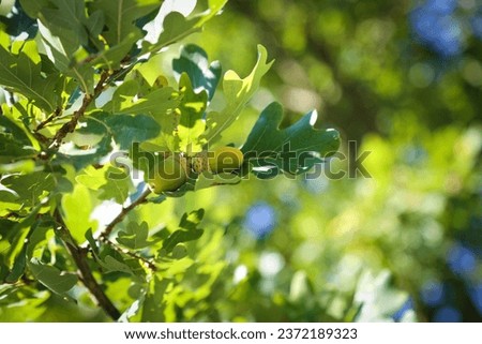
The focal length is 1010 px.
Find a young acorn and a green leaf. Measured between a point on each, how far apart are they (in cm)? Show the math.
Young acorn: pixel (168, 174), depth ~ 57.0 cm
Green leaf: pixel (236, 96), depth ~ 57.1 cm
Difference across the image ~ 5.8 cm
Depth difference = 57.1 - 57.0 = 0.1 cm
Distance = sqrt(difference across the image**2 + depth difference**2) = sqrt(5.8**2 + 0.1**2) = 5.8 cm
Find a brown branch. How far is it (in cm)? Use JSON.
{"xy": [85, 269], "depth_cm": 63.6}
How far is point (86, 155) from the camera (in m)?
0.509
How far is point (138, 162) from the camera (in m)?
0.562
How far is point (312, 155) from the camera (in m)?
0.592
